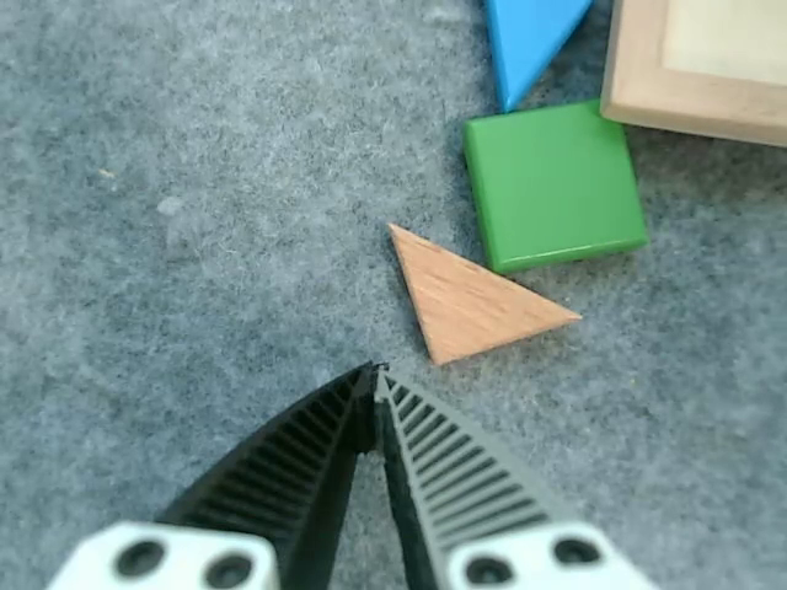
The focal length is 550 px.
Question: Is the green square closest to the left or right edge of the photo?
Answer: right

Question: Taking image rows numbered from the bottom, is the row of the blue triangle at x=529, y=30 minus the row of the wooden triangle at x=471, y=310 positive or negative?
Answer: positive

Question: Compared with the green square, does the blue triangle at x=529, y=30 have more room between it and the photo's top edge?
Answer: no

